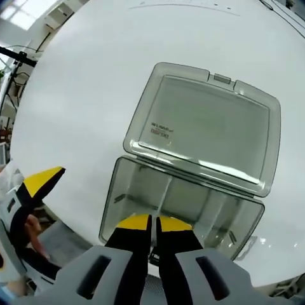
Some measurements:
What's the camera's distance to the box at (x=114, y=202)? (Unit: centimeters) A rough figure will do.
15 cm
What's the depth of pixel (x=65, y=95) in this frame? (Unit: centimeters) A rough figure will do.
23 cm
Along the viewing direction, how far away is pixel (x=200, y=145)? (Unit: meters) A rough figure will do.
0.13 m
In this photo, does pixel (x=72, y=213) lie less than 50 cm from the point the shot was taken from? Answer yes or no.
yes
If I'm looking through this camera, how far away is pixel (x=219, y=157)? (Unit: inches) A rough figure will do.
5 in
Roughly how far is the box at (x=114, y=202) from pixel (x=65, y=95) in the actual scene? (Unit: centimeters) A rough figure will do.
24 cm
